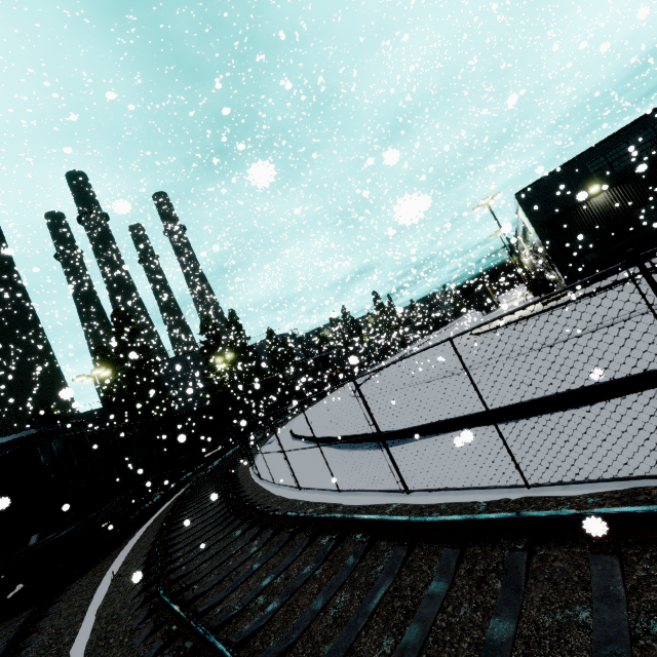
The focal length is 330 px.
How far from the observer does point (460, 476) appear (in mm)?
5199

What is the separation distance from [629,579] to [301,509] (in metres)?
5.70

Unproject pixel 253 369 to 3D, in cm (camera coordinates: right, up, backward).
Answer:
(-1127, -606, -4906)

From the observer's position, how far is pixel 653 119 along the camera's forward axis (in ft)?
63.7

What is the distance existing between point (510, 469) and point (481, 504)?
873mm

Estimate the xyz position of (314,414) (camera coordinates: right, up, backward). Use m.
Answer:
(-1.03, -6.38, -24.45)

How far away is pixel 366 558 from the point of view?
13.3 ft

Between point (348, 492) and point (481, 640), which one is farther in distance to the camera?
point (348, 492)

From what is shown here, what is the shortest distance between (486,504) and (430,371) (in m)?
16.2

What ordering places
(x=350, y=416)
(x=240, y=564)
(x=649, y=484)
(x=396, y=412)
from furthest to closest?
(x=350, y=416) > (x=396, y=412) > (x=240, y=564) > (x=649, y=484)

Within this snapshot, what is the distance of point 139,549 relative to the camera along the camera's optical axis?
999 cm

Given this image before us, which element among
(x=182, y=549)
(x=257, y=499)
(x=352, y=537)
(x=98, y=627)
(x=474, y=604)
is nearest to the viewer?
(x=474, y=604)

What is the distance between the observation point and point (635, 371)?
555cm

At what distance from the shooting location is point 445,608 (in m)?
2.85

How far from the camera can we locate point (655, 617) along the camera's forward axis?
2055 millimetres

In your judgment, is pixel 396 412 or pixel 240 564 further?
pixel 396 412

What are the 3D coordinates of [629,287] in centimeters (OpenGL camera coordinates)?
(1420, 191, -1548)

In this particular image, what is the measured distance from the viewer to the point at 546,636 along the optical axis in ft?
7.36

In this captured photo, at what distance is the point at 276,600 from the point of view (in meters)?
4.07

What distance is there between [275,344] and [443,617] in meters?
56.7

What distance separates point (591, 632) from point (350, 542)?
3.01 m

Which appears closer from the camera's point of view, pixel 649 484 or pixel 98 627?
pixel 649 484

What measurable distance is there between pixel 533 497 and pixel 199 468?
82.7ft
